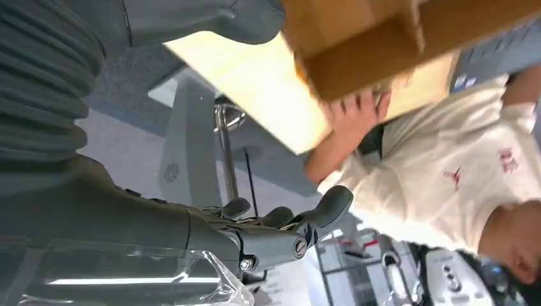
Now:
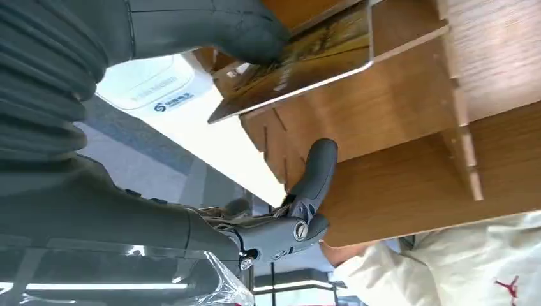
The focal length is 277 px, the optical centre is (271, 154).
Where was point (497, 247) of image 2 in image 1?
[445, 147]
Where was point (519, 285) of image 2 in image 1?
[462, 172]
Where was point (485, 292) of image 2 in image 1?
[437, 181]
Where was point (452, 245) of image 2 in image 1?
[411, 151]
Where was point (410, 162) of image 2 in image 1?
[376, 38]
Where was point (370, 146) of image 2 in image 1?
[347, 32]
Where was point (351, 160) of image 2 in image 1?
[334, 46]
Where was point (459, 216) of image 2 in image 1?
[410, 64]
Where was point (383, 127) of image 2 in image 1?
[356, 14]
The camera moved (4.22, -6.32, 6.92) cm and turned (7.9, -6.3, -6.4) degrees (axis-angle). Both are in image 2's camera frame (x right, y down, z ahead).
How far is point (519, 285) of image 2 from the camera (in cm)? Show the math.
Same point in image 1: (462, 172)
Lens distortion: small
Without the rotation = (462, 172) rotated by (-7.9, 6.3, 6.4) degrees = (511, 240)
Disparity in y = 240 − 285 = -45 px
Pixels from centre = 240 − 154 = 86 px
Depth = (focal length × move down − pixels from centre × move ahead) ÷ disparity = (277 × (-6.32) − 86 × 6.92) ÷ (-45) = (-1750.64 − 595.12) ÷ (-45) = -2345.76 ÷ (-45) = 52.1 cm
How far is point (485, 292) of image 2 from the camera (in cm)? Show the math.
Same point in image 1: (437, 181)
Lens distortion: small
Without the rotation = (437, 181) rotated by (-7.9, 6.3, 6.4) degrees = (480, 246)
Disparity in y = 246 − 292 = -46 px
Pixels from centre = 246 − 154 = 92 px
Depth = (focal length × move down − pixels from centre × move ahead) ÷ disparity = (277 × (-6.32) − 92 × 6.92) ÷ (-46) = (-1750.64 − 636.64) ÷ (-46) = -2387.28 ÷ (-46) = 51.9 cm
